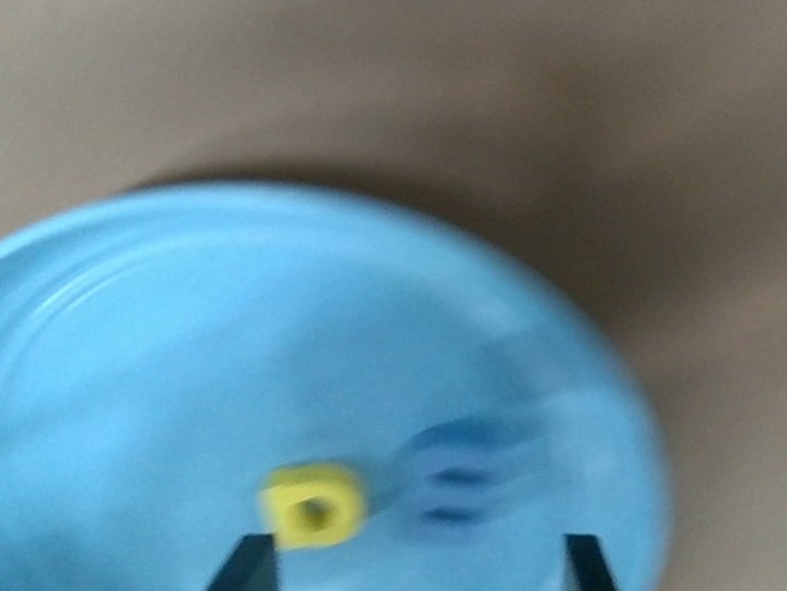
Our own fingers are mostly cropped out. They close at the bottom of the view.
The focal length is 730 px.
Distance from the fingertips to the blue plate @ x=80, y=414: 10cm.
